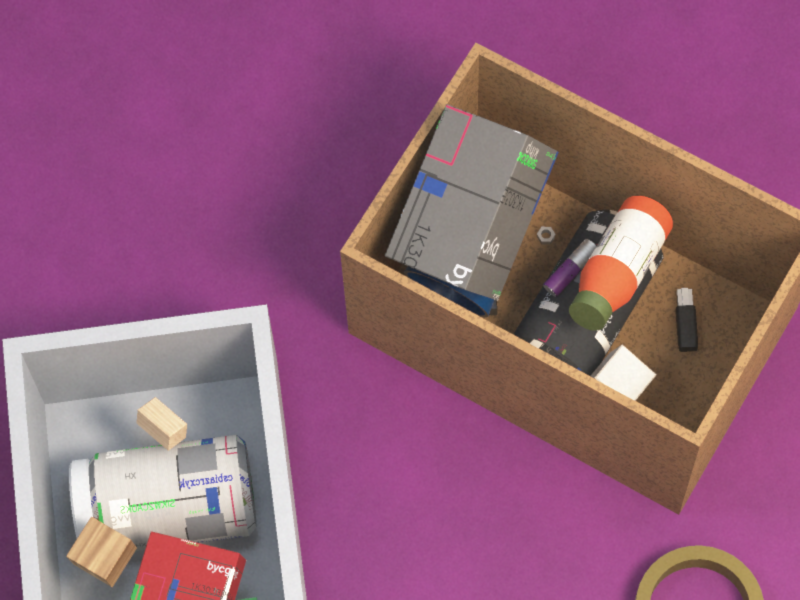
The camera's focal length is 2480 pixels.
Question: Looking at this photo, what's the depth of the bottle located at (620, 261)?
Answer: About 1.87 metres from the camera.

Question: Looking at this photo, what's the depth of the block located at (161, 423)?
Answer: About 1.87 metres from the camera.

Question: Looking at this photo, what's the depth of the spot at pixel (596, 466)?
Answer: About 1.94 metres from the camera.

